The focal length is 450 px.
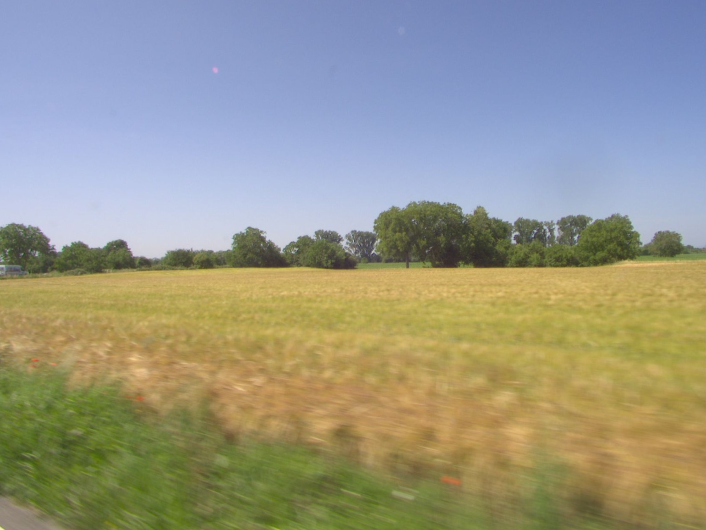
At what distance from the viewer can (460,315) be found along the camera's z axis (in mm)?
12100

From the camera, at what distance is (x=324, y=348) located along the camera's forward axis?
7353 millimetres

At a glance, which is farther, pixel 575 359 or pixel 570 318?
pixel 570 318

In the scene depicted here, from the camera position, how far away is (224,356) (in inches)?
259

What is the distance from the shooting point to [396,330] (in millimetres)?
10491

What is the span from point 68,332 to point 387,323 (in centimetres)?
661

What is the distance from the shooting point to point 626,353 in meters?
7.63

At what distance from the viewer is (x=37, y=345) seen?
7.31 meters

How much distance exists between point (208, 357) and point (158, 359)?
64 cm

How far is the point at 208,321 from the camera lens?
12236 mm

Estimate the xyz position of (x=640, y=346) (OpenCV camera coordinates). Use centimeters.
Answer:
(503, 137, 761)

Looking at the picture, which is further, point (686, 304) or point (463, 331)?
point (686, 304)

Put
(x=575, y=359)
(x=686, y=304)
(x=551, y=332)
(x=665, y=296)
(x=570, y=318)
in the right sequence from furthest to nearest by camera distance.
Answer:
1. (x=665, y=296)
2. (x=686, y=304)
3. (x=570, y=318)
4. (x=551, y=332)
5. (x=575, y=359)

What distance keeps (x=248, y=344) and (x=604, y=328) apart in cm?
721

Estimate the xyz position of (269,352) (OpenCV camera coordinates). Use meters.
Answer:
(-1.27, 1.29, 6.96)

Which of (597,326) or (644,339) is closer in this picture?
(644,339)

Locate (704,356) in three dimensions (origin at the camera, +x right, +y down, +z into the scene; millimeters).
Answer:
(5718, 1438, 7045)

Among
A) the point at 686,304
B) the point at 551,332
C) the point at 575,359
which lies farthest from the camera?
the point at 686,304

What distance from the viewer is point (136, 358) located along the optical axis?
6.31 m

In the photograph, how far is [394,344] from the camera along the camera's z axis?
24.7 feet

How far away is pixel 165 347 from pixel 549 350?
629cm

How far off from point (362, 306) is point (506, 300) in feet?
15.8

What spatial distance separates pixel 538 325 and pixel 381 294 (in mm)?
9281
